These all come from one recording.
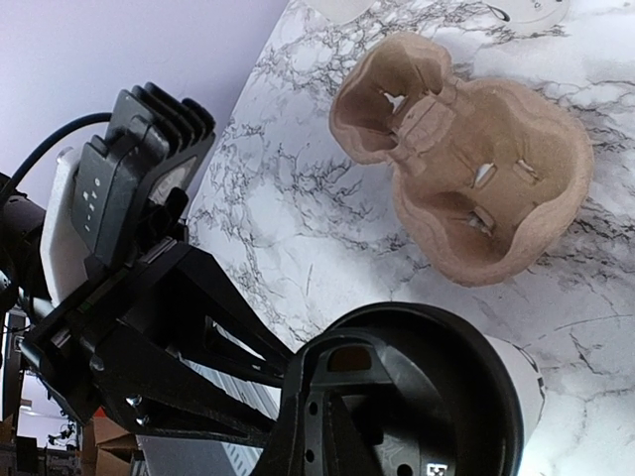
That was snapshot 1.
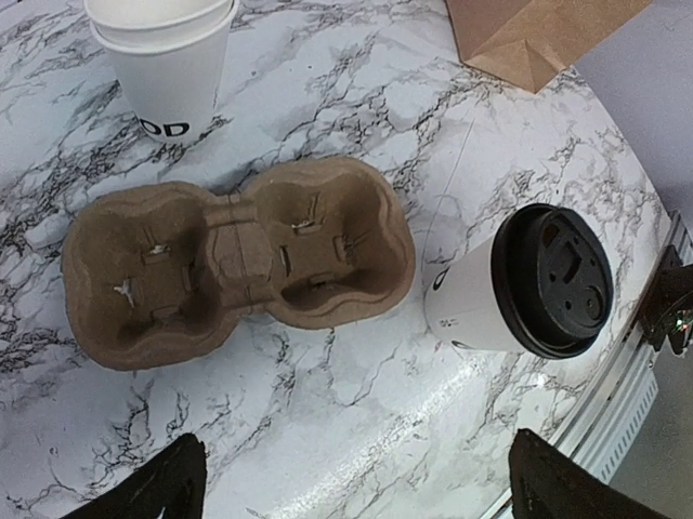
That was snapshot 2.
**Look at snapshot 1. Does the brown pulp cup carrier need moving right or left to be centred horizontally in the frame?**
Left

